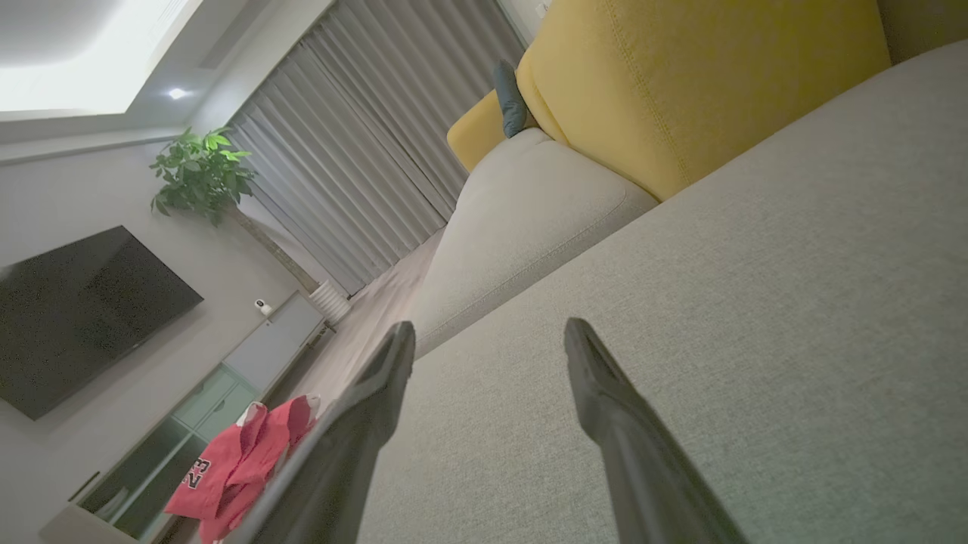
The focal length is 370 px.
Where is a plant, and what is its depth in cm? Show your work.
Position in the image: (201, 170)
Edge pixels: (161, 213), (235, 147)
Size in the image = sqrt((235 - 161)**2 + (213 - 147)**2) = 99 px
Physical size ~ 79.4 cm
Distance from the camera = focal length * physical size / size in the image = 370 * 79.4 / 99 = 296.7 cm
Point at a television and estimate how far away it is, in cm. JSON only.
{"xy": [83, 310], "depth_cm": 206.8}
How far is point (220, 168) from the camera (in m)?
3.052
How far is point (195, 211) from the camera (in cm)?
316.6
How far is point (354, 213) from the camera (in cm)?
398.3
